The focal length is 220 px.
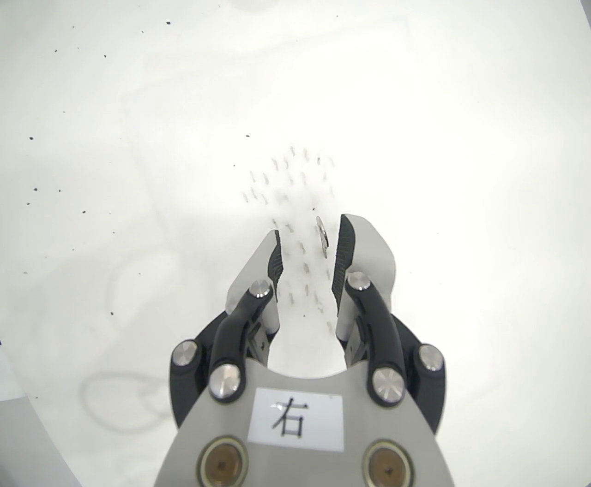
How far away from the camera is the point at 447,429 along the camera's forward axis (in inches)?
6.63

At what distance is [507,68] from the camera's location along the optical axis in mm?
160

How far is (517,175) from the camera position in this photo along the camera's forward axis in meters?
0.165

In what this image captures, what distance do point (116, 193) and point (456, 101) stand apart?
0.801 feet

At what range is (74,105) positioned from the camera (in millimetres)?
129

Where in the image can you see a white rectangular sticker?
(296,419)

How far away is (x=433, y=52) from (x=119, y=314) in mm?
286

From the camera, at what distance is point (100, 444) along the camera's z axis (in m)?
0.142

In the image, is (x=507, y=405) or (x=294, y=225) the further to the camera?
(x=507, y=405)

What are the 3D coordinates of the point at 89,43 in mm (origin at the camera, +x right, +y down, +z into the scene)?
(-146, -128, 128)

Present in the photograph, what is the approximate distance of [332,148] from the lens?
0.146m

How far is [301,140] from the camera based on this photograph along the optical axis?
0.473 ft

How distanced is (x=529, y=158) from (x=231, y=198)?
8.99 inches

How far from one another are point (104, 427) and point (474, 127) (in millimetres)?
357

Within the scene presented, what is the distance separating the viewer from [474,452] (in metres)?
0.174

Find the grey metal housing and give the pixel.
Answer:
(230, 429)

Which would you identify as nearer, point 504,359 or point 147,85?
point 147,85

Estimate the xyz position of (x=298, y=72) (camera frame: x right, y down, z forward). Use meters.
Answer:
(-0.004, -0.105, 0.142)

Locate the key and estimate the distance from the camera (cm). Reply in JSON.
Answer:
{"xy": [323, 238], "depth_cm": 14.8}
